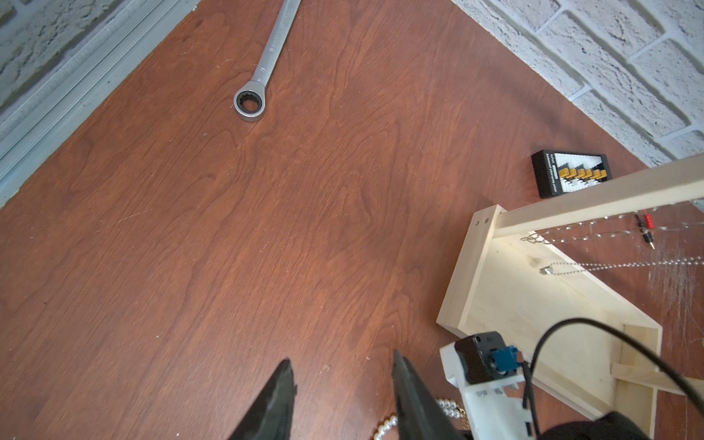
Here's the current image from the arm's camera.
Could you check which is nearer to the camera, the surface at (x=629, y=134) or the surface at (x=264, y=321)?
The nearer one is the surface at (x=264, y=321).

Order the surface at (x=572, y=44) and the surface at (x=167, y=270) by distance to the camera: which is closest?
Going with the surface at (x=167, y=270).

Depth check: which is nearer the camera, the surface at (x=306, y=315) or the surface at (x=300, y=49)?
the surface at (x=306, y=315)

